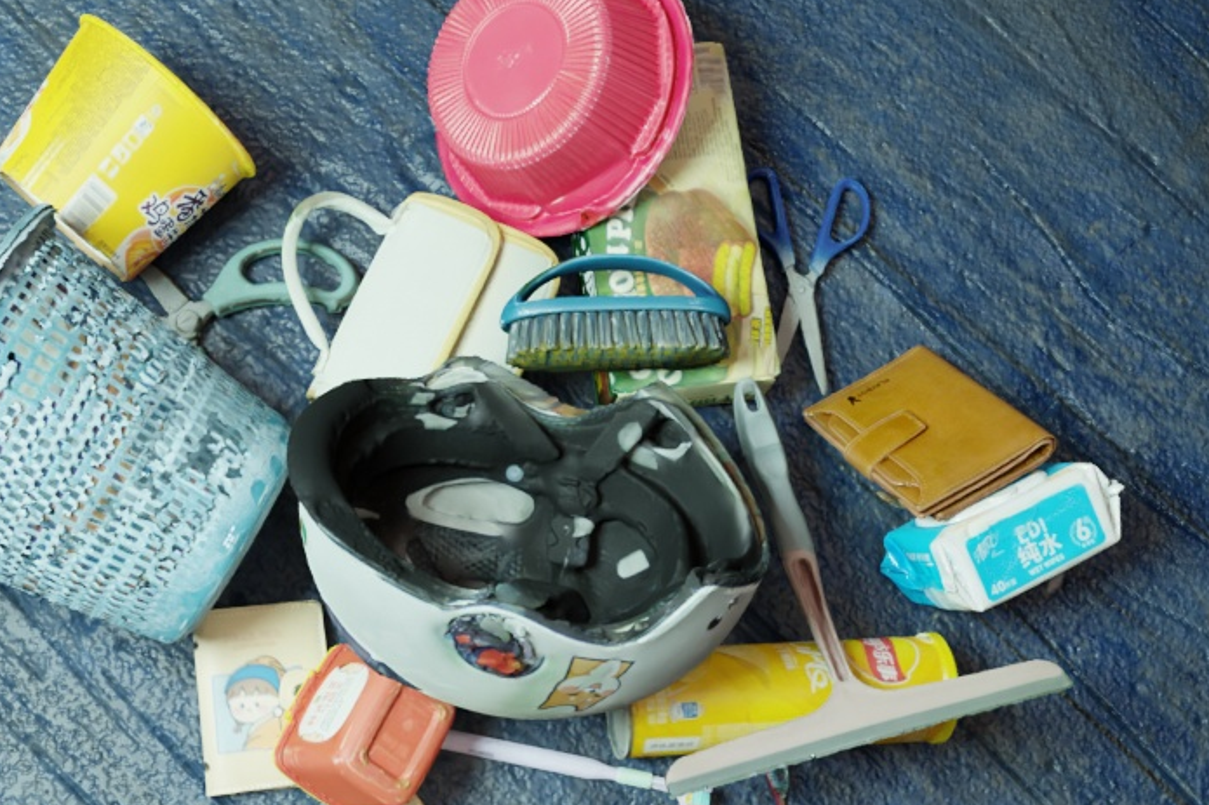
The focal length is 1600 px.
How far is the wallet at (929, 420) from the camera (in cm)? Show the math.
Edge pixels: (804, 411), (1054, 447)
Physical span parallel to the image plane ~ 16.5 cm
Span in the image = sqrt((1054 - 804)**2 + (447 - 411)**2) = 253 px
Distance from the camera = focal length * physical span / span in the image = 1600 * 16.5 / 253 = 104.3 cm
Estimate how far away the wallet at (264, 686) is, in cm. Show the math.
Edge pixels: (263, 604), (263, 791)
Physical span parallel to the image plane ~ 11.6 cm
Span in the image = 791 - 604 = 187 px
Distance from the camera = focal length * physical span / span in the image = 1600 * 11.6 / 187 = 99.3 cm
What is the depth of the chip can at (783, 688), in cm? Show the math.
Edge pixels: (611, 743), (956, 723)
Physical span parallel to the image plane ~ 21.8 cm
Span in the image = sqrt((956 - 611)**2 + (743 - 723)**2) = 346 px
Distance from the camera = focal length * physical span / span in the image = 1600 * 21.8 / 346 = 100.8 cm
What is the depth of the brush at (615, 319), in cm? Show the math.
Edge pixels: (501, 313), (730, 313)
Physical span parallel to the image plane ~ 14.1 cm
Span in the image = 730 - 501 = 229 px
Distance from the camera = focal length * physical span / span in the image = 1600 * 14.1 / 229 = 98.5 cm
